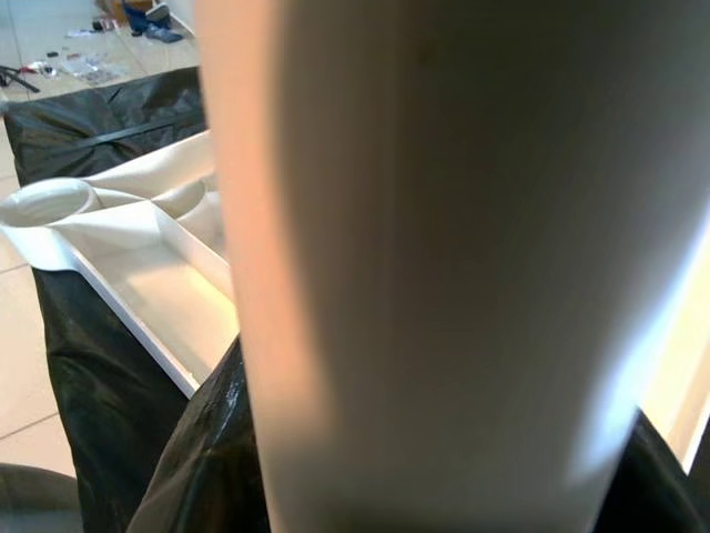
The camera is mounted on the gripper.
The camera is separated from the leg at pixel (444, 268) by 0.047 meters.
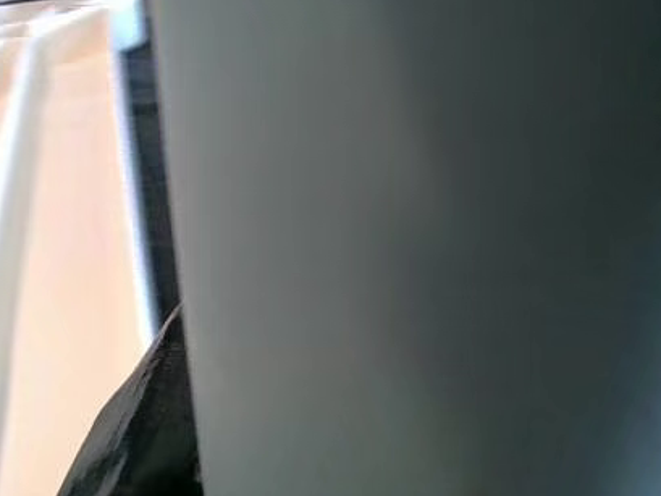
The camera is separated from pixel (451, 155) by 0.047 meters.
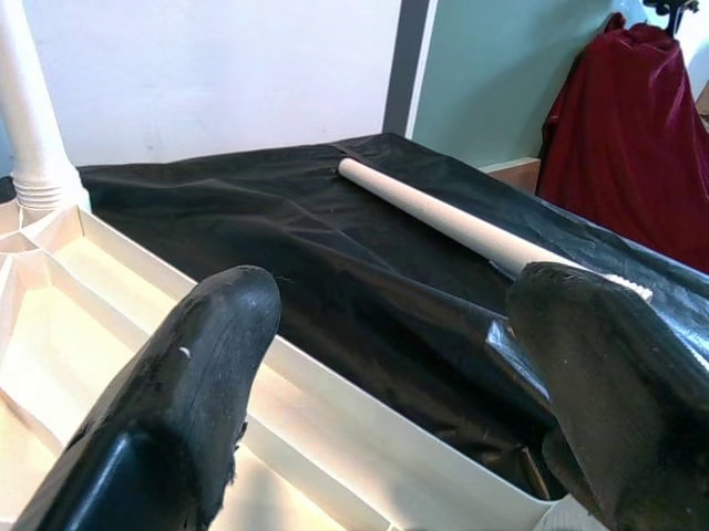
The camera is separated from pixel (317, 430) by 0.243 meters.
